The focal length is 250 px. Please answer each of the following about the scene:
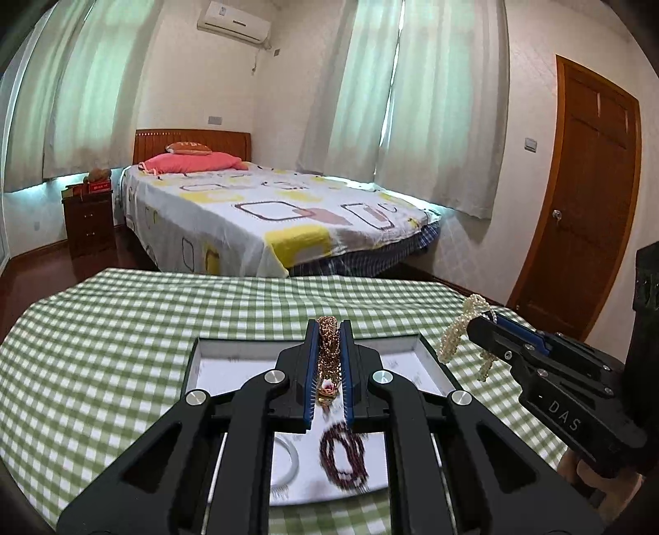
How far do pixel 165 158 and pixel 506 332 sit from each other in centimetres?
226.0

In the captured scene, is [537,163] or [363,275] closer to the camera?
[363,275]

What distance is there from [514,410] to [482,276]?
1.522 m

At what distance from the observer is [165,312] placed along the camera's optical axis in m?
0.355

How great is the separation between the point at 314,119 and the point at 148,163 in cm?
146.9

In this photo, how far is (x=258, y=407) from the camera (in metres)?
0.063

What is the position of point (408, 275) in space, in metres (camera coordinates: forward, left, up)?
(1.865, -0.597, -0.072)

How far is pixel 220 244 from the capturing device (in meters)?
0.645

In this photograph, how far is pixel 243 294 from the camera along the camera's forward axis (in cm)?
46.3

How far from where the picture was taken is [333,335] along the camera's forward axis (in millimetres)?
121

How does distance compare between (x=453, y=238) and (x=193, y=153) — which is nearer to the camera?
(x=453, y=238)

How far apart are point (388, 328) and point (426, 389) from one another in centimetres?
14.2

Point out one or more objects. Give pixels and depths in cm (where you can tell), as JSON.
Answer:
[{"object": "tray", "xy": [428, 362], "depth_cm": 33.9}, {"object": "gold necklace", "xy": [328, 354]}]

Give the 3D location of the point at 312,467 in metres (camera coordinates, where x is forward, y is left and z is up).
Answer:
(0.191, 0.017, -0.199)

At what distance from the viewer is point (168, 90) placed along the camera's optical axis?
158.6cm

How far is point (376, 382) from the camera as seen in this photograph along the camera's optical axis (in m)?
0.075

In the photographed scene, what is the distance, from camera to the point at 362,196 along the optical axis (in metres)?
1.489
